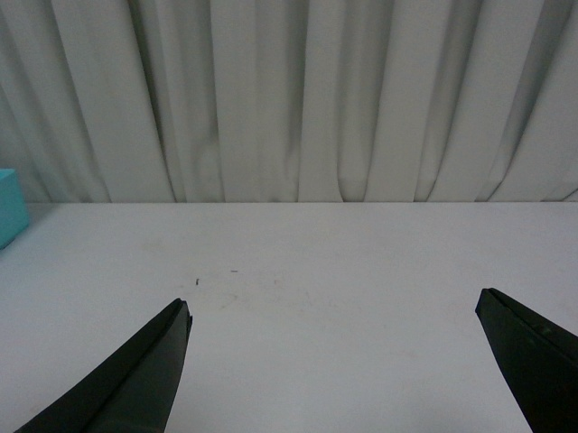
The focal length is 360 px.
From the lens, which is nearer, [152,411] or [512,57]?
[152,411]

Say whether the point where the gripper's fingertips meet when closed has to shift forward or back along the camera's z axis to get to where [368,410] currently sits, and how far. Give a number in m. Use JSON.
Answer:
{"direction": "forward", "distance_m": 0.228}

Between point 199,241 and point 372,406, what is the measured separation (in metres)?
0.355

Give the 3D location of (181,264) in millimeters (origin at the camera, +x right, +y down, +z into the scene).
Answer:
(-154, 63, 515)

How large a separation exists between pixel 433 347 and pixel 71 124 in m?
0.616

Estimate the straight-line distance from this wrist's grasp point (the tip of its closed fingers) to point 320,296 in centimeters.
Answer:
36.8

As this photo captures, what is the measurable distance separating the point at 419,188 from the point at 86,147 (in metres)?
0.583

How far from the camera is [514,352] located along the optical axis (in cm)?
8.6

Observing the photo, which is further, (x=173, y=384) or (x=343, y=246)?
(x=343, y=246)

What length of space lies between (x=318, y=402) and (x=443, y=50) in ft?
1.635

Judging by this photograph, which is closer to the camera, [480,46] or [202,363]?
[202,363]

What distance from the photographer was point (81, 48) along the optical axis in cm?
49.9

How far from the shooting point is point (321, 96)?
542 mm

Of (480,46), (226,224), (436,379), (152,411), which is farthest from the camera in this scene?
(226,224)

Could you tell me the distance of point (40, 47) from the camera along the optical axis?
1.679 feet

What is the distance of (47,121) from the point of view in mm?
577

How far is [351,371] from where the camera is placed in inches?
14.34

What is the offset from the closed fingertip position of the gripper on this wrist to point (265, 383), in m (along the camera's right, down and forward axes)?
(-0.032, 0.138, 0.251)

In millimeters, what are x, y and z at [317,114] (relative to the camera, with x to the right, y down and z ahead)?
(44, -166, 559)

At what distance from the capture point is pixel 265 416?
323 mm

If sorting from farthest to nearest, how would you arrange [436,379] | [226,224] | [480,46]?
[226,224] > [480,46] > [436,379]

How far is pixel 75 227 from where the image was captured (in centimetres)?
61.1

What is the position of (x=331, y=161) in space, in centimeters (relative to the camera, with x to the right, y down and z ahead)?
(7.1, -10.0, 60.4)

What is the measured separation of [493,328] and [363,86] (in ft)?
1.713

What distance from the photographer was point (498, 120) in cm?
56.5

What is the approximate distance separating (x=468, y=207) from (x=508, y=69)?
255mm

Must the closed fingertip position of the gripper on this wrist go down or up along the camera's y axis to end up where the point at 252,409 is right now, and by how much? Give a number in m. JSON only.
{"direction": "down", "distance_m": 0.152}
